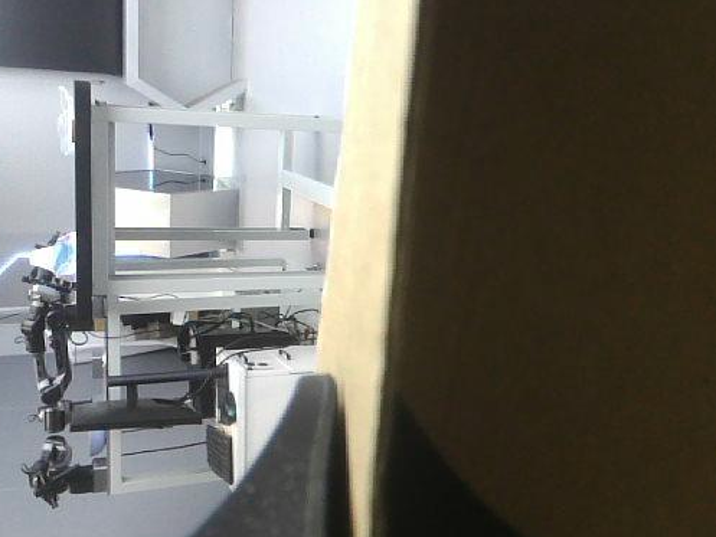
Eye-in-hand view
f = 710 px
> Tell me the distance from the camera to pixel (x=398, y=415).
0.3 ft.
> How far off is pixel (x=41, y=177) from whoever took this picture?
16.4 ft.
> Is the camera closer to pixel (x=123, y=413) than to pixel (x=422, y=459)?
No.
> Could you figure out which of pixel (x=284, y=458) and pixel (x=35, y=222) is farther away?
Pixel (x=35, y=222).
> In this picture, how far from the camera is pixel (x=97, y=485)?
10.3 ft.
